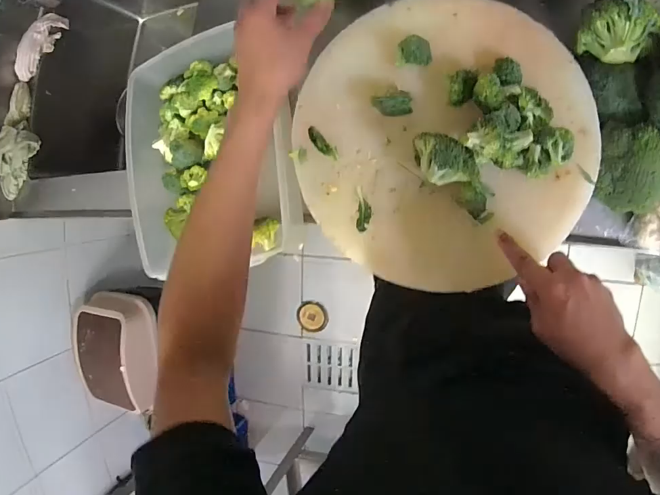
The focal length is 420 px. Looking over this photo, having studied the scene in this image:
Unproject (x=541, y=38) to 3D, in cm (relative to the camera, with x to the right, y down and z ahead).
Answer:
(23.7, -25.6, 40.8)

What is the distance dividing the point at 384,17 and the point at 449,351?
433 mm

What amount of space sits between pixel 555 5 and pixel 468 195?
0.425 metres

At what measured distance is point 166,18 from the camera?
3.368 feet

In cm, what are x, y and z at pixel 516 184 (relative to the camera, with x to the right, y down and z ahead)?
(20.4, -7.2, 43.0)

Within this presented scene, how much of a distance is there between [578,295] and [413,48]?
307 mm

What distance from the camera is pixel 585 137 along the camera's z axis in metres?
0.404

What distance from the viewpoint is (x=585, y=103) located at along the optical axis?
0.401m

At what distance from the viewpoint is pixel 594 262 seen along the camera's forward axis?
4.090 feet

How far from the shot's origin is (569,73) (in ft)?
1.326

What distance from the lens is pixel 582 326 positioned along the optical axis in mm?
300

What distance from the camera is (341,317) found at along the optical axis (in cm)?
146.8

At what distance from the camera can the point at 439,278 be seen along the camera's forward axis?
1.483 ft

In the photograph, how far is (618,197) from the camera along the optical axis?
43.4 cm

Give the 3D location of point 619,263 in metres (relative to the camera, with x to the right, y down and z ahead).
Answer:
(0.970, 0.041, 1.174)
